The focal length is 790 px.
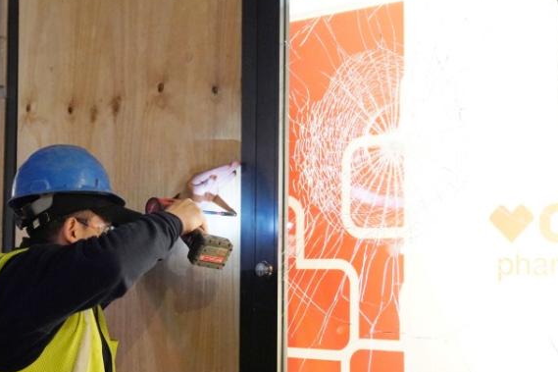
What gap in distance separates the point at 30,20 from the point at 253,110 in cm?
105

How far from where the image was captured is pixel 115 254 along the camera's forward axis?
6.15 ft

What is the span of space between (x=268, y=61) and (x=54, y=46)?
2.95ft

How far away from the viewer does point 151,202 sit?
7.78 ft

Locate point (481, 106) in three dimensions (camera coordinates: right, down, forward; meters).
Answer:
(0.53, -0.21, 2.12)

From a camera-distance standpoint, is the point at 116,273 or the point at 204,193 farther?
the point at 204,193

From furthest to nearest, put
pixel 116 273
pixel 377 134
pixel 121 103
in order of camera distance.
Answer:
1. pixel 121 103
2. pixel 377 134
3. pixel 116 273

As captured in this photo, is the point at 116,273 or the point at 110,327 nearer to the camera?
the point at 116,273

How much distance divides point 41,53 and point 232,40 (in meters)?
0.83

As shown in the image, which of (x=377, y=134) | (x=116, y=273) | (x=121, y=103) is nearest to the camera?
(x=116, y=273)

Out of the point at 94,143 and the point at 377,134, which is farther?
the point at 94,143

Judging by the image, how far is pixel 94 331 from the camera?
6.69 feet

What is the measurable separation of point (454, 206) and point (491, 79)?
346 mm

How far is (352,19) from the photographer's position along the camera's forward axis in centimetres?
232

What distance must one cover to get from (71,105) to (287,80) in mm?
842

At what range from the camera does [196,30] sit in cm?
251

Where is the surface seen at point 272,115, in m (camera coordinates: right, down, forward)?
(-0.02, -0.21, 2.38)

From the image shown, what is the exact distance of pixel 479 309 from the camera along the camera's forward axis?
2.09m

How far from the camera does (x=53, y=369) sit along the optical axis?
1.95 metres

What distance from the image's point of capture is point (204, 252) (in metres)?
2.24

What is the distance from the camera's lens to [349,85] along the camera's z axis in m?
2.30

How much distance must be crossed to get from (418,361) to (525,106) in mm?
727

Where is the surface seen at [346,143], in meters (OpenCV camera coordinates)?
(0.19, -0.12, 2.30)
